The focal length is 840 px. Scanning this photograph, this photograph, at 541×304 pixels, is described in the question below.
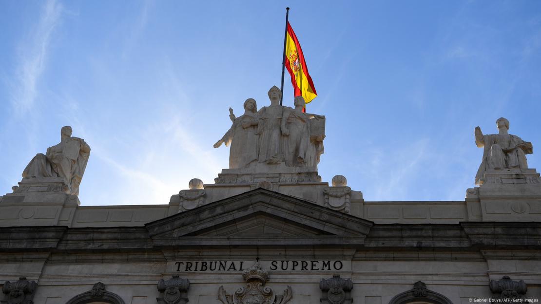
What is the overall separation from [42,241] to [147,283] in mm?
3221

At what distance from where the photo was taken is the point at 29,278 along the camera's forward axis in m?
21.7

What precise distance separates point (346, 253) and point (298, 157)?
394cm

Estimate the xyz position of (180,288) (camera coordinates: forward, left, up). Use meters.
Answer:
(20.81, 2.24, -3.39)

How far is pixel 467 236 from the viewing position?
21094 mm

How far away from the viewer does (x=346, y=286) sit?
20406mm

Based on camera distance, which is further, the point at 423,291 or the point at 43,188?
the point at 43,188

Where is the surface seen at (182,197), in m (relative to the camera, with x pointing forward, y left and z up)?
(23.05, 2.44, -1.26)

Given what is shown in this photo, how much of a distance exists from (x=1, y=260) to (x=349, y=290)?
925 cm

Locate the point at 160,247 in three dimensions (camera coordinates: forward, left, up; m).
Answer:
(21.75, 2.87, -2.49)

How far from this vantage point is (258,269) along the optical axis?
68.6 feet

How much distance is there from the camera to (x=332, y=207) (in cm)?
2227

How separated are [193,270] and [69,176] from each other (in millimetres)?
5780

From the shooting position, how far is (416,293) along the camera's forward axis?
20.3 meters

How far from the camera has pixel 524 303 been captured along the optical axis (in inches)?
777

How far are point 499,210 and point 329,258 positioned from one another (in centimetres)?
466

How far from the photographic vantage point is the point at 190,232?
21.8m

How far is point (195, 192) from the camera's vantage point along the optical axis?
23.1m

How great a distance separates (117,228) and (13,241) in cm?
281
